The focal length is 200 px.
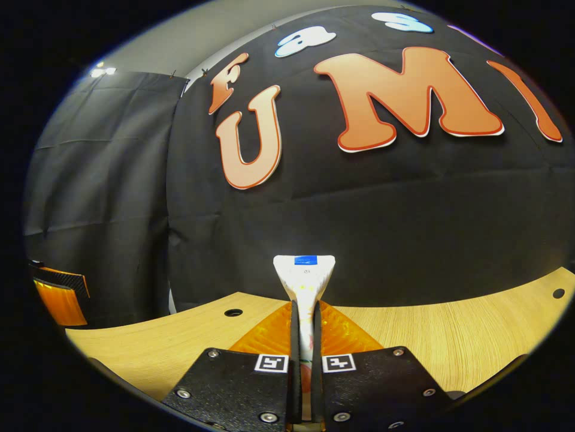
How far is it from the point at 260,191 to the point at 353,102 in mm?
333

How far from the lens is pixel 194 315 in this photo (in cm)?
43.0

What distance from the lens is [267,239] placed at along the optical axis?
19.97 inches

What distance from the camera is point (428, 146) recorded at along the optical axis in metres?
0.247

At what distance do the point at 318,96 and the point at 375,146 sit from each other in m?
0.191

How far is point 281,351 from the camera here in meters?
0.072

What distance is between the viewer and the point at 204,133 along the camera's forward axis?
64.9cm

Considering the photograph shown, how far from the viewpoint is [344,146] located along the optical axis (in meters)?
0.343

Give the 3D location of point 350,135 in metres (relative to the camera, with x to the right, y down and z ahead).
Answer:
(0.120, -0.178, 0.331)

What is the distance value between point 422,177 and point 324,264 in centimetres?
26.1

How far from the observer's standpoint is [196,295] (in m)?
0.636

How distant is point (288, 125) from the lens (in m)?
0.414

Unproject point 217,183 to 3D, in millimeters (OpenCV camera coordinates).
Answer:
(-241, -124, 618)

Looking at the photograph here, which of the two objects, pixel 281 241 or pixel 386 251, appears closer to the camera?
pixel 386 251

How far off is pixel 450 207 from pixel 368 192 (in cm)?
16.2

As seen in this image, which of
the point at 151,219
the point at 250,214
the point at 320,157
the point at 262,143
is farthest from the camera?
the point at 151,219

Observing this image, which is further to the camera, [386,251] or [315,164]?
[315,164]
